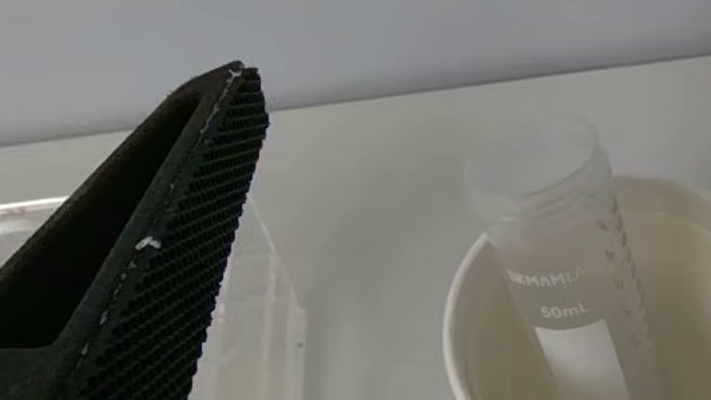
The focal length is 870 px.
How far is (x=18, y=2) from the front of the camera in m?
0.336

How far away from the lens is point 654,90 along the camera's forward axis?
1.113 feet

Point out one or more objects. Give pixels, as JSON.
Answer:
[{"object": "empty clear plastic tube", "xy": [582, 294]}]

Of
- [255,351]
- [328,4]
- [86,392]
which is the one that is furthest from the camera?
[328,4]

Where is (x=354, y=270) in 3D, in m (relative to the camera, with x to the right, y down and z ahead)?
(0.001, 0.024, 0.315)

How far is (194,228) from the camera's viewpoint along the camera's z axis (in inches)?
4.22

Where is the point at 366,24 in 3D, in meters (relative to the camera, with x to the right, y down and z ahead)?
(0.005, -0.069, 0.343)

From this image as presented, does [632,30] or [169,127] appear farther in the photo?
[632,30]

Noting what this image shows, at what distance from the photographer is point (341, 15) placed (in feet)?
1.115

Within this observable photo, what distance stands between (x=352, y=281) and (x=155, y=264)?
218mm

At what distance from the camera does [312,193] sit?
34.2 cm

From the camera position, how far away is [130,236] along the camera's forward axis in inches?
3.86

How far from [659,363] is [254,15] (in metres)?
0.215

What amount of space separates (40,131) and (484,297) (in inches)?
9.97

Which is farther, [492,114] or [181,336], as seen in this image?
[492,114]

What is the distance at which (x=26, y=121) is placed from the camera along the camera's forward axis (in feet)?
1.253

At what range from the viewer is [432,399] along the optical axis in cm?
27.8

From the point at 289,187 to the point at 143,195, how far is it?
241mm
